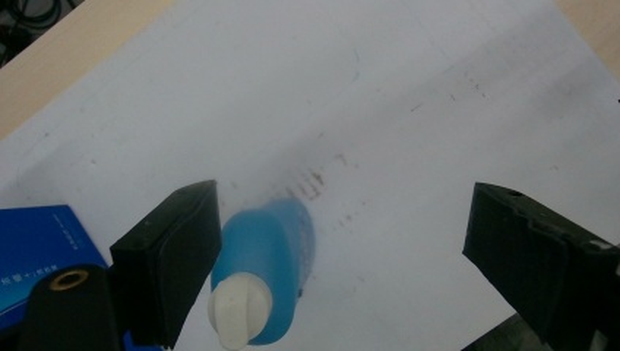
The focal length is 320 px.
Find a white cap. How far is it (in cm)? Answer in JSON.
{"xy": [240, 300], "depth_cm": 16.0}
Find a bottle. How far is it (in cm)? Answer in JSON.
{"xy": [263, 263], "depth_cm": 18.6}
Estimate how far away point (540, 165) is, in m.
0.334
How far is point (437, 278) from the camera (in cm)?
33.9
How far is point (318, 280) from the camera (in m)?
0.350
